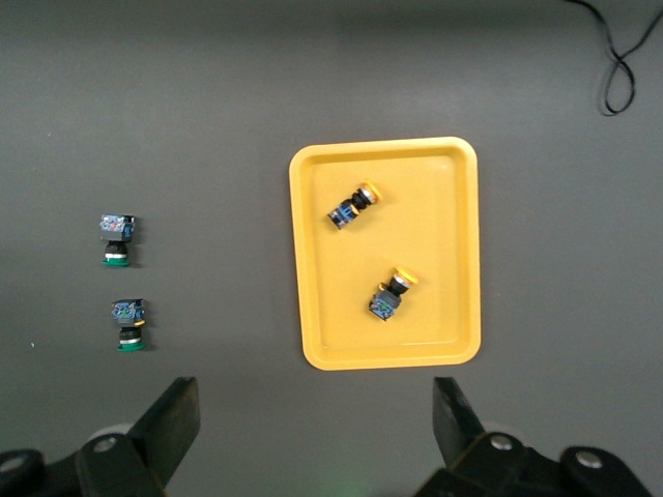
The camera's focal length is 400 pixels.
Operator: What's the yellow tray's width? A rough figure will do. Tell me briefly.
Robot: That'd be about 0.27 m.
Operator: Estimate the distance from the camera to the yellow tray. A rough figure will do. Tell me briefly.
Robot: The camera is 0.60 m from the yellow tray.
